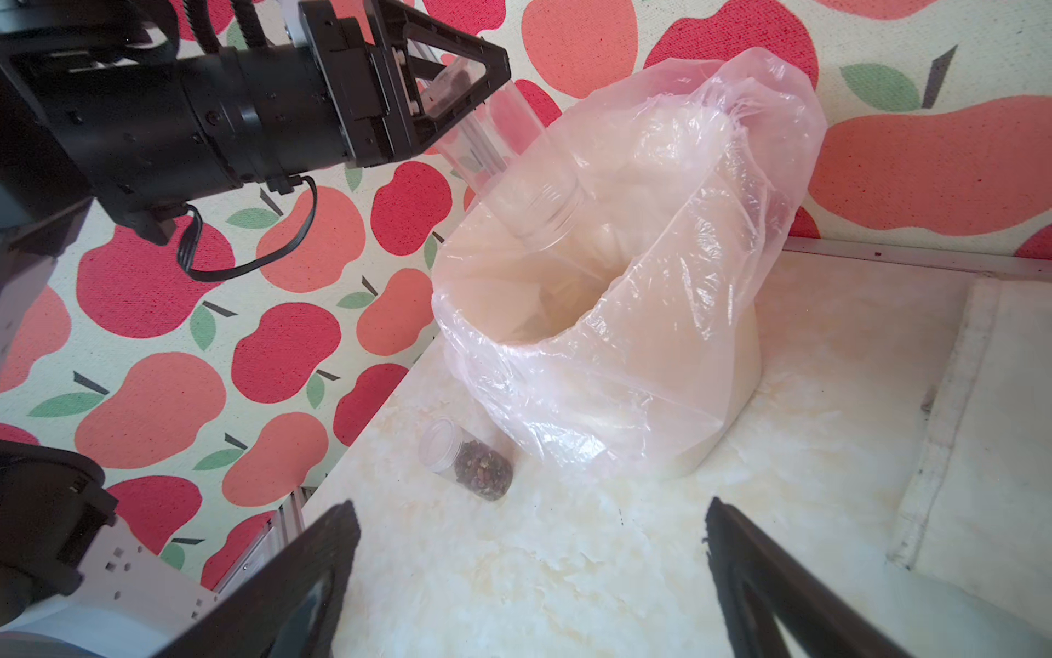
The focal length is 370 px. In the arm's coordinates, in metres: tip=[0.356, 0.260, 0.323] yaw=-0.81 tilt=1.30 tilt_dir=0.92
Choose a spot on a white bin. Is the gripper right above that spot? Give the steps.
White bin: at (729, 352)
Where the gripper would land: (738, 657)
Error right in the picture ≈ 0.066 m (measured in the arm's xy plane; from this camera angle, the point appears left of the landing spot)
Error up in the picture ≈ 0.089 m
Picture right, in the arm's axes = (cos(yaw), sin(yaw)) = (cos(-0.81), sin(-0.81)) = (0.689, -0.724)
Picture up, in the arm's axes = (-sin(yaw), cos(yaw)) = (0.724, 0.689)
Move = error right * picture right + error up * picture up = 0.066 * (0.689, -0.724) + 0.089 * (0.724, 0.689) = (0.110, 0.014) m
Target = tip + move = (0.356, 0.260) + (0.110, 0.014) = (0.466, 0.274) m
Length of the move = sqrt(0.110^2 + 0.014^2) = 0.111 m
Lined up (within 0.02 m)? 0.111 >= 0.02, so no
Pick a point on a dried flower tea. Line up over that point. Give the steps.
Dried flower tea: at (484, 471)
Where the gripper would land: (738, 657)
Error right in the picture ≈ -0.218 m
Error up in the picture ≈ 0.164 m
Picture right, in the arm's axes = (cos(yaw), sin(yaw)) = (cos(-0.81), sin(-0.81)) = (0.689, -0.724)
Picture up, in the arm's axes = (-sin(yaw), cos(yaw)) = (0.724, 0.689)
Move = error right * picture right + error up * picture up = -0.218 * (0.689, -0.724) + 0.164 * (0.724, 0.689) = (-0.031, 0.271) m
Target = tip + move = (0.356, 0.260) + (-0.031, 0.271) = (0.325, 0.531) m
Length of the move = sqrt((-0.031)^2 + 0.271^2) = 0.273 m
Lined up before the move (within 0.02 m)? 0.273 >= 0.02, so no
